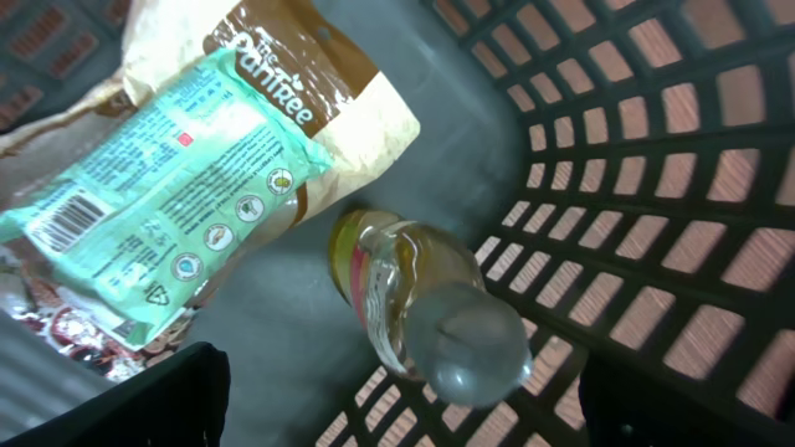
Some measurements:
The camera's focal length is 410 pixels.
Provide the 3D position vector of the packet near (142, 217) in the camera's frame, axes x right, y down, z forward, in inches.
(-4.5, -0.1, 7.0)
